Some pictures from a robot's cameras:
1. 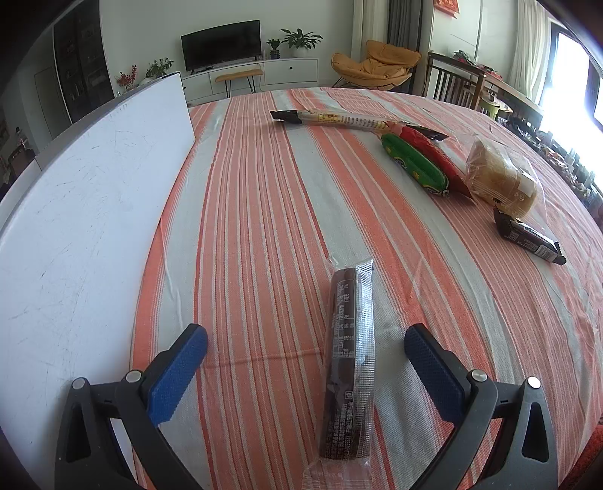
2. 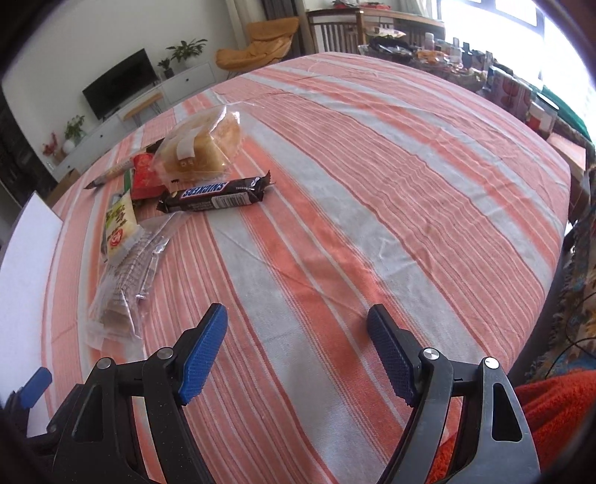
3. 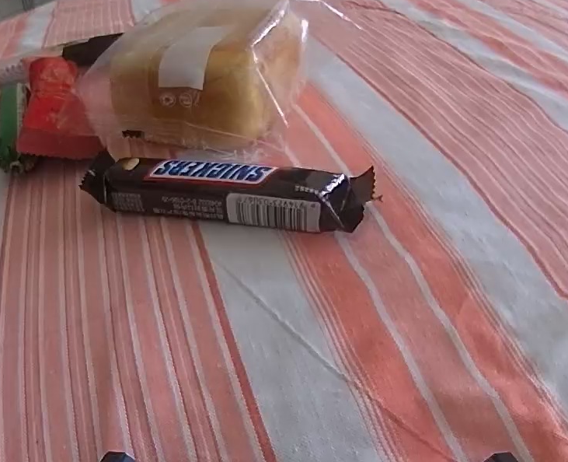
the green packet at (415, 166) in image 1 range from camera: 183 mm
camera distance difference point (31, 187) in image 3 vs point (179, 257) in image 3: 41 mm
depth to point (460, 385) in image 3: 122 mm
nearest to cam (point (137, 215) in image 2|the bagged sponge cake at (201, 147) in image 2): the bagged sponge cake at (201, 147) in image 2
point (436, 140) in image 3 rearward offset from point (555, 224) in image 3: 40 mm
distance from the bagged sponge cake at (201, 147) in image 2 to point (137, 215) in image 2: 114 mm
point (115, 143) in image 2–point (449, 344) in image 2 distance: 2997 mm
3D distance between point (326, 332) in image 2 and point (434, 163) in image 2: 175 mm
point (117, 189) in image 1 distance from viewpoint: 103 mm
